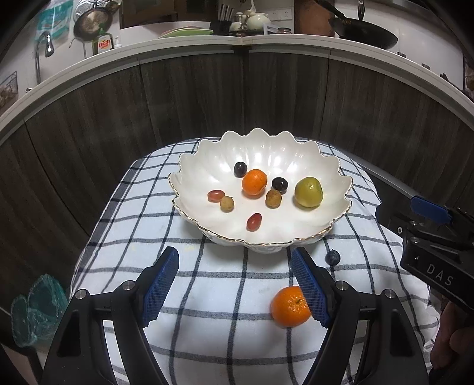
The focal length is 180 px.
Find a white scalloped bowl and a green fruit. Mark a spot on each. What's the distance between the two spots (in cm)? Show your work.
White scalloped bowl: pixel (206, 170), depth ≈ 33.9 cm
Green fruit: pixel (308, 191), depth ≈ 26.0 cm
Gap across the image ≈ 17.0 cm
Depth gap = 33.9 − 26.0 = 7.9 cm
Straight-line distance = √(gap across the image² + depth gap²) = √(17.0² + 7.9²) = 18.7 cm
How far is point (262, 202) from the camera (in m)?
0.302
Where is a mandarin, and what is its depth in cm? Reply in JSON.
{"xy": [288, 308], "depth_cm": 15.1}
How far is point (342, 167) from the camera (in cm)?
37.2
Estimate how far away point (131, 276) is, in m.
0.209
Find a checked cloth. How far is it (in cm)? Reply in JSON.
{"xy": [214, 332], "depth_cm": 16.2}
